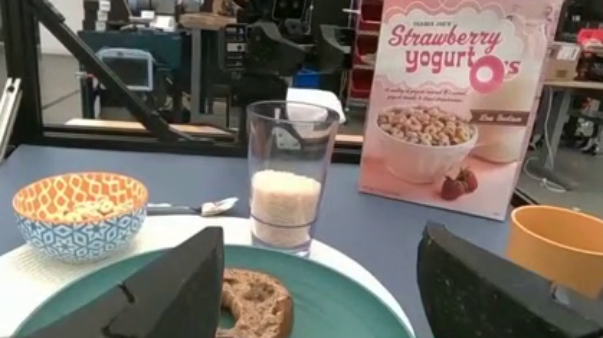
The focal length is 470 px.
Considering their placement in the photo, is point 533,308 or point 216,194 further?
point 216,194

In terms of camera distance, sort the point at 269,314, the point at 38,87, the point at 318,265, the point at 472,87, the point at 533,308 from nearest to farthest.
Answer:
the point at 533,308, the point at 269,314, the point at 318,265, the point at 472,87, the point at 38,87

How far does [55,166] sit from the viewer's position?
632 mm

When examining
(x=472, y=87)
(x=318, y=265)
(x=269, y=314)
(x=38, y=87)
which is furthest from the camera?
(x=38, y=87)

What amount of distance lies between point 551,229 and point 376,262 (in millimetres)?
166

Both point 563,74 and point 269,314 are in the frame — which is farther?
point 563,74

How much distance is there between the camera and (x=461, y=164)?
59.8 cm

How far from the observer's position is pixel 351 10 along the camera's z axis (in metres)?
4.478

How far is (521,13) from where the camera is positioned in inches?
21.04

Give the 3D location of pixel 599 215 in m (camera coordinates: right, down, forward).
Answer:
(1.792, 0.277, 2.900)

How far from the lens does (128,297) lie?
0.068 meters

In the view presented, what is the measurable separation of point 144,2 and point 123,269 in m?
2.606

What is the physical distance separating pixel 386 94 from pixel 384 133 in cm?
5.1

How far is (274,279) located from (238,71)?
290 millimetres

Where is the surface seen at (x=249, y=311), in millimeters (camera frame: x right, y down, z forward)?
(-37, 101, 328)

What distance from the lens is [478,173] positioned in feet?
1.953

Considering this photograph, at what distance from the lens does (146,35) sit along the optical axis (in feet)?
8.452

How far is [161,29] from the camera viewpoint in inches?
103.29

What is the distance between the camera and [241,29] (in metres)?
0.548

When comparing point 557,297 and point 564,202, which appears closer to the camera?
point 557,297

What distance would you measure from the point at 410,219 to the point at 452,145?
0.106 m

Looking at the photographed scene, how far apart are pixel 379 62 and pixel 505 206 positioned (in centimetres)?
24.1

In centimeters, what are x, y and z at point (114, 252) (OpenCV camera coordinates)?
(-17.7, 7.9, 42.7)
